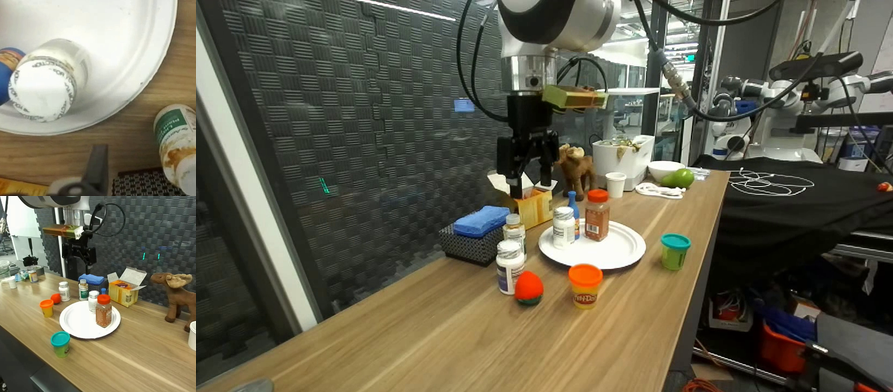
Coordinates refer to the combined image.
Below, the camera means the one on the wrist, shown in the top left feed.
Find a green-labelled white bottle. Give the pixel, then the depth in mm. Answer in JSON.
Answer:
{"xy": [182, 138], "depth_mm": 230}

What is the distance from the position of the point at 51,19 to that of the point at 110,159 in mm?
133

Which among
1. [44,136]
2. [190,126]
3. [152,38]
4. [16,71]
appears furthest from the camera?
[44,136]

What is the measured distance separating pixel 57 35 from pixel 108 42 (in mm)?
41

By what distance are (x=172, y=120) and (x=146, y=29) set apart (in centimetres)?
7.4

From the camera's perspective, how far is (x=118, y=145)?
0.31 m

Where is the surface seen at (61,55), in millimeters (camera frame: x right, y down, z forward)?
(-23, -27, 226)

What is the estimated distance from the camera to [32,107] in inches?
8.54

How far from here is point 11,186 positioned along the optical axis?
315 millimetres

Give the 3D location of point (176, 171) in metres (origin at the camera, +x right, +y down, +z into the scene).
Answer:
(0.051, 0.048, 0.219)

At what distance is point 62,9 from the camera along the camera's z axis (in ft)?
0.92

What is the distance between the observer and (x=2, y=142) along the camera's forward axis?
0.32 m

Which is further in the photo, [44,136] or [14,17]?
[44,136]

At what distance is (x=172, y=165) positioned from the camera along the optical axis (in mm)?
225

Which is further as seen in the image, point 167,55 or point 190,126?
point 167,55

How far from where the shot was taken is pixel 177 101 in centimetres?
29.9

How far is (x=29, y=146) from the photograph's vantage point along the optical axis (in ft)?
1.04

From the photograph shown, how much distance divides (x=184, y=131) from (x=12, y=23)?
15.9 cm
